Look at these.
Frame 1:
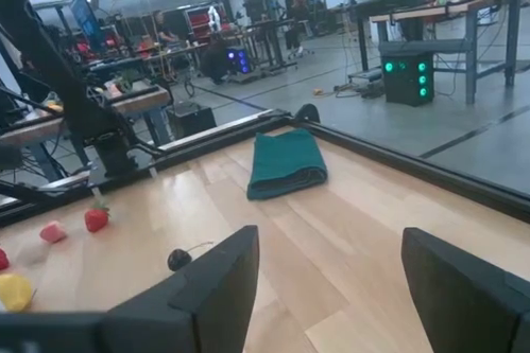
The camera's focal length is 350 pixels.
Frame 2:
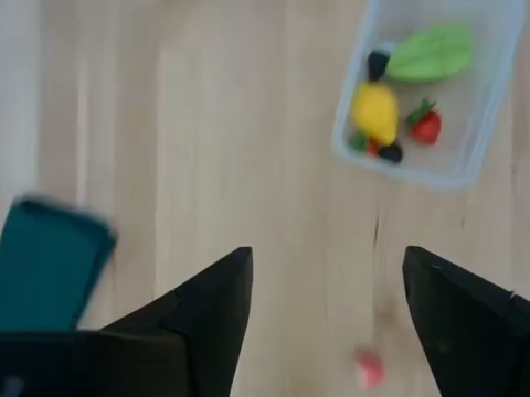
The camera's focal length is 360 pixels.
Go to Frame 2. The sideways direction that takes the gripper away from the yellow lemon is left.
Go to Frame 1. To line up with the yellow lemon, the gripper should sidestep left.
